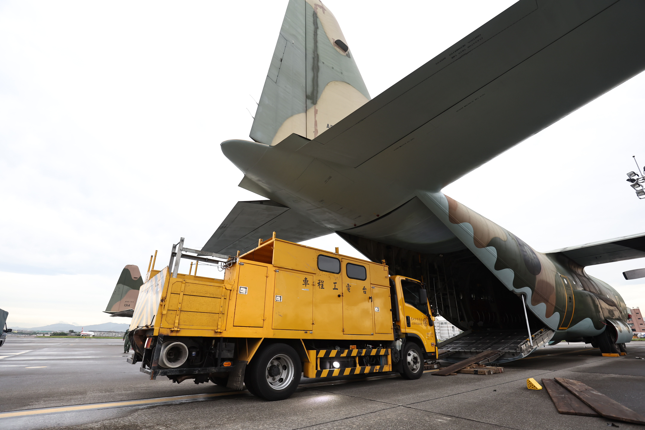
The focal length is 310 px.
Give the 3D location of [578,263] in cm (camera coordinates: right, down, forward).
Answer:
(1315, 247, 1609)

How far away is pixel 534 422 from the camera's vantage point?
12.7ft

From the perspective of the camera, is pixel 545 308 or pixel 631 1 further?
pixel 545 308

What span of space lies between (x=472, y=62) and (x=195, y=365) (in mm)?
6957

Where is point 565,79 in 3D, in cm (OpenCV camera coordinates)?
(463, -257, 596)

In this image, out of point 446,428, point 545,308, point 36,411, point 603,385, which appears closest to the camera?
point 446,428

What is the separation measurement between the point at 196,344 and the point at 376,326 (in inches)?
163

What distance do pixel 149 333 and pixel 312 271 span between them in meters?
3.16

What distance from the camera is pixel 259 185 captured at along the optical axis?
8.80 meters

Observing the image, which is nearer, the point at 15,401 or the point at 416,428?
the point at 416,428

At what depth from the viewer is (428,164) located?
8148mm

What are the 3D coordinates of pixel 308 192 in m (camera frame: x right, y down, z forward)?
(-0.39, -0.62, 8.62)

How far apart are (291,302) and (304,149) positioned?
11.3 ft

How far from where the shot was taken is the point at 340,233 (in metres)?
12.4

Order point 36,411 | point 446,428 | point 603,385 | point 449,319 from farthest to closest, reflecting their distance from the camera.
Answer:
point 449,319, point 603,385, point 36,411, point 446,428

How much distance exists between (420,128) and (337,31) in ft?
18.1

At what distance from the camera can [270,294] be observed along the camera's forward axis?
232 inches

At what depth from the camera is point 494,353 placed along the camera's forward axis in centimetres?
1026

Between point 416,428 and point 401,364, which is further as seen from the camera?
point 401,364

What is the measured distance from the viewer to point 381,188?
8.90 metres

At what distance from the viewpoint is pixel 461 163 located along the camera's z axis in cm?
811

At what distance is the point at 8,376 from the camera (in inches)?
306

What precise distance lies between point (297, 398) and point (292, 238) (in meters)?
7.82
